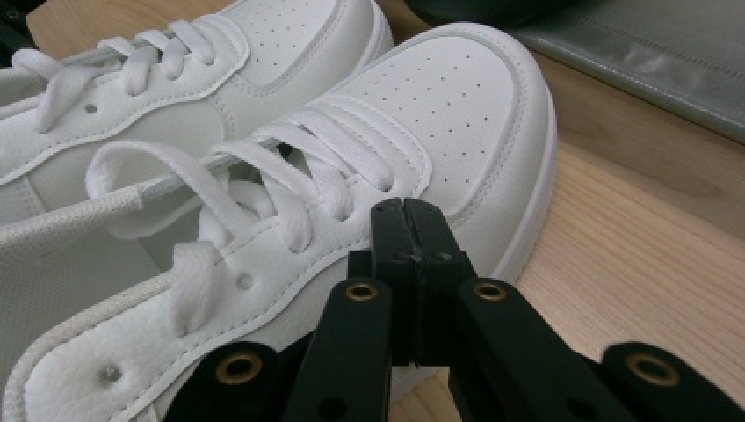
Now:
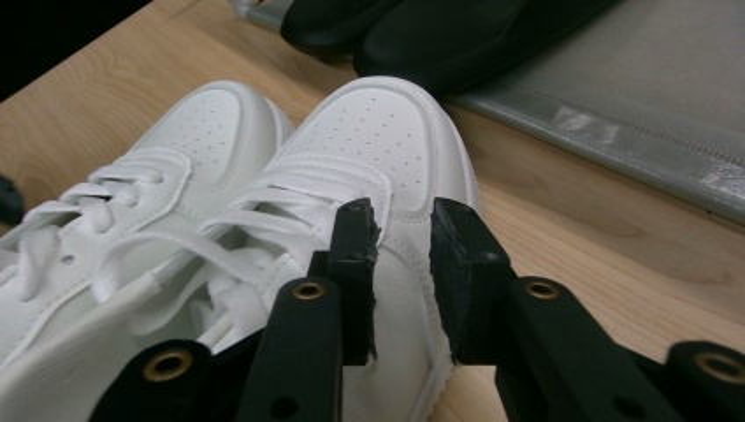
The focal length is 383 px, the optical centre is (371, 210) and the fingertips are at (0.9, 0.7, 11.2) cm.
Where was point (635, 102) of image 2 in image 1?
[728, 42]
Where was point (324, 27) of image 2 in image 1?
out of view
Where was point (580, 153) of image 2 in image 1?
[655, 100]
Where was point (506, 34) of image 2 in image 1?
out of view
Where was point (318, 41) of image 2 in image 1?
out of view
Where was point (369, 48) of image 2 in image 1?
out of view
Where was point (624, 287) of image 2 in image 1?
[694, 250]
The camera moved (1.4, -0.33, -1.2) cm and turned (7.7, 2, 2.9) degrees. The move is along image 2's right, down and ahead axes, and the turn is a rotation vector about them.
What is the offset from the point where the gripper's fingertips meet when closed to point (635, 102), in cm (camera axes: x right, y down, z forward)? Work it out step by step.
In image 1: (728, 42)
Lens distortion: small
With the camera's turn undone = (728, 42) rotated by (-7.7, -2, -2.9) degrees = (680, 88)
Parallax in x = 680 - 635 = 45 px
Pixels from centre = 680 - 371 = 309 px
Depth = (focal length · move right - pixels from centre · move ahead) / parallax = (383 · 1.4 - 309 · (-1.2)) / 45 = (536.2 - (-370.8)) / 45 = 907 / 45 = 20.2 cm
Right of the camera = (x - centre x) · depth / focal length = (635 - 371) · 20.2 / 383 = 13.9 cm
Down from the camera = (y - centre y) · depth / focal length = (102 - 210) · 20.2 / 383 = -5.7 cm
Offset = (right, down, depth) - fingertips = (13.9, -5.7, 20.2) - (0.9, 0.7, 11.2) = (13.0, -6.4, 9.0) cm
Between the fingers? no
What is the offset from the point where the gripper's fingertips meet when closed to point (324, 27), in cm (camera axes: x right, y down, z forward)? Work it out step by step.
In image 1: out of view, so can't triangulate
Depth ≈ 26.1 cm
Right of the camera ≈ -3.3 cm
Down from the camera ≈ -12.6 cm
Offset = (right, down, depth) - fingertips = (-3.3, -12.6, 26.1) - (0.9, 0.7, 11.2) = (-4.2, -13.3, 14.9) cm
Between the fingers? no
